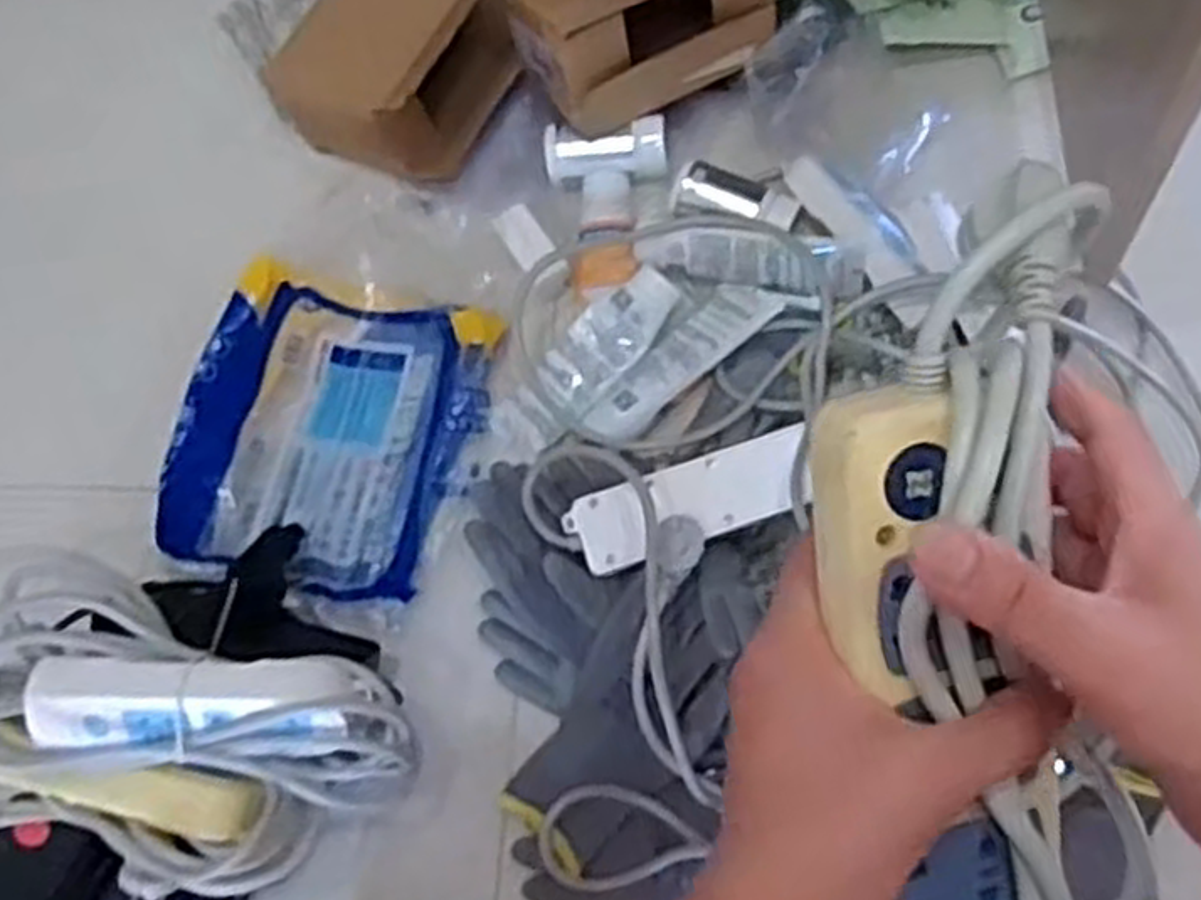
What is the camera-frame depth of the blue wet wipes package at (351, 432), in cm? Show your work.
Opposite edges: (375, 297), (300, 592)
True size across the line of sight ≈ 22.0 cm
Size in pixels = √((375 - 300)² + (592 - 297)²) = 304 px
Focal length ≈ 1180 px
Distance = focal length · true size / size in pixels = 1180 · 22.0 / 304 = 85.4 cm
